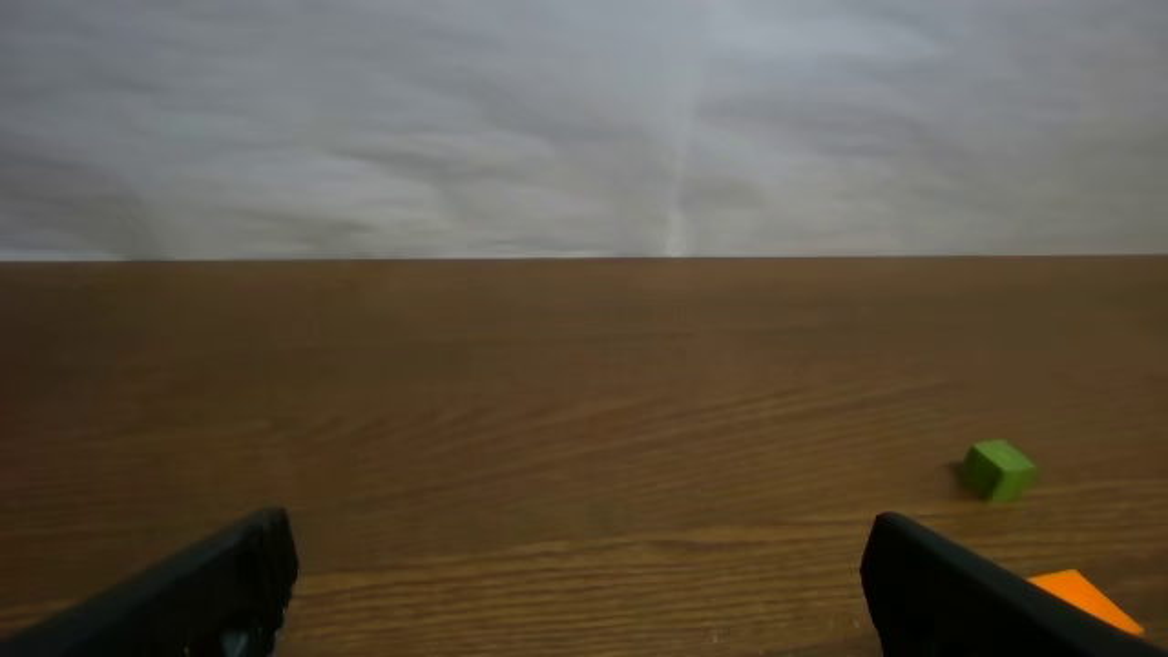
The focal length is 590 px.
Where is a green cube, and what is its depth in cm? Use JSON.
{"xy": [995, 469], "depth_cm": 36.4}
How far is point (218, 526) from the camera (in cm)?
30.9
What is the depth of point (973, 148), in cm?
68.9
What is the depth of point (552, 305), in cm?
56.0
